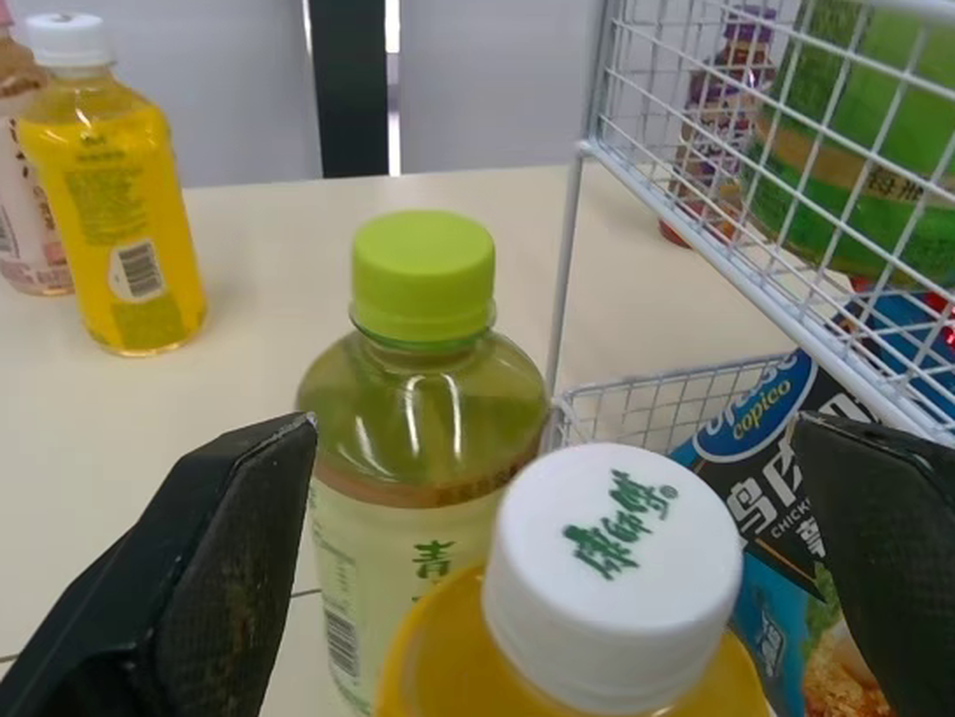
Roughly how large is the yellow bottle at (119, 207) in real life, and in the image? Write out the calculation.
True span ≈ 15.7 cm
Endpoints: (51, 14), (170, 348)
Apparent span = sqrt((170 - 51)^2 + (348 - 14)^2) = 355 px
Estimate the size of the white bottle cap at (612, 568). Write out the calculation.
True span ≈ 3.2 cm
Endpoints: (567, 705), (651, 452)
Apparent span = sqrt((651 - 567)^2 + (705 - 452)^2) = 267 px
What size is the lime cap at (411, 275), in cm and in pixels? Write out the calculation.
True span ≈ 2.8 cm
Endpoints: (353, 274), (494, 278)
Apparent span = sqrt((494 - 353)^2 + (278 - 274)^2) = 141 px
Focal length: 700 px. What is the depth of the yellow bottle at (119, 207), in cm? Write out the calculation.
Distance from the camera = focal length * true span / apparent span = 700 * 15.7 / 355 = 31.0 cm
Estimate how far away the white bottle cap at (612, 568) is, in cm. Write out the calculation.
Distance from the camera = focal length * true span / apparent span = 700 * 3.2 / 267 = 8.4 cm
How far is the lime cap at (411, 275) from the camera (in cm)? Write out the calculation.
Distance from the camera = focal length * true span / apparent span = 700 * 2.8 / 141 = 13.9 cm
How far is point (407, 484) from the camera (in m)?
0.146
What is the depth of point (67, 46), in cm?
28.5
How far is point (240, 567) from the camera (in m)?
0.071
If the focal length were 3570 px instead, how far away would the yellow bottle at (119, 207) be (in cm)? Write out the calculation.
Distance from the camera = focal length * true span / apparent span = 3570 * 15.7 / 355 = 157.9 cm
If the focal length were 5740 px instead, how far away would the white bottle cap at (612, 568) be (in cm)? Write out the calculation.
Distance from the camera = focal length * true span / apparent span = 5740 * 3.2 / 267 = 68.8 cm
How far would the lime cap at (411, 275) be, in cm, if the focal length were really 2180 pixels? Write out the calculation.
Distance from the camera = focal length * true span / apparent span = 2180 * 2.8 / 141 = 43.3 cm
